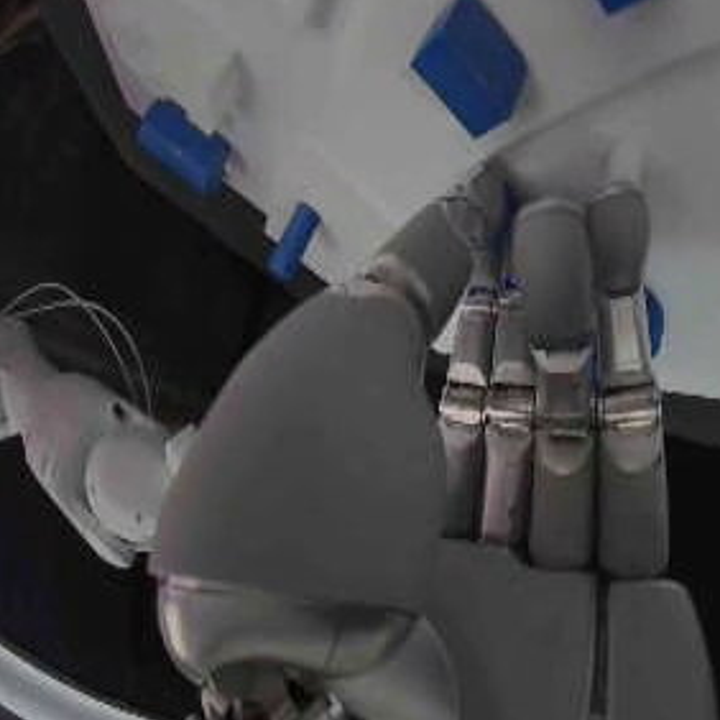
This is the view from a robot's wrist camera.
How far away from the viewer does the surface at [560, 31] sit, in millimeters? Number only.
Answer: 48
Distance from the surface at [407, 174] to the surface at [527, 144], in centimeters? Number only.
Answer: 5.5
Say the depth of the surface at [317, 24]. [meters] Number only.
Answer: 0.084
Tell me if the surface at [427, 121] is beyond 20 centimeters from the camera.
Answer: no
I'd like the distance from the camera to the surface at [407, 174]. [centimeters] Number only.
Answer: 12.8
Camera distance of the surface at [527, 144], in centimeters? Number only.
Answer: 8.3
